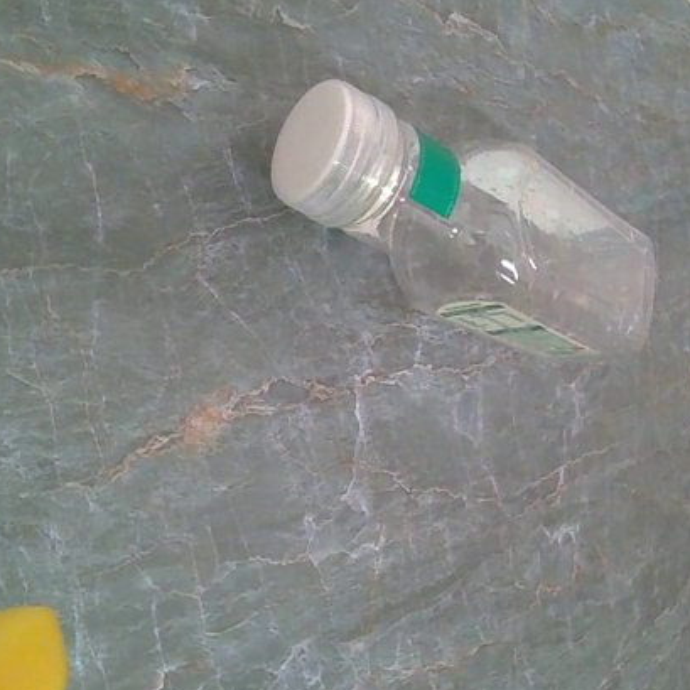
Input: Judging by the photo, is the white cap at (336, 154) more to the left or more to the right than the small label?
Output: left
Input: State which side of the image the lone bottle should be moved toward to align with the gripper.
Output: left
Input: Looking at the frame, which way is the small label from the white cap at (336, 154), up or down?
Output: down
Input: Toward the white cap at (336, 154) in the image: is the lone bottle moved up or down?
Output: up
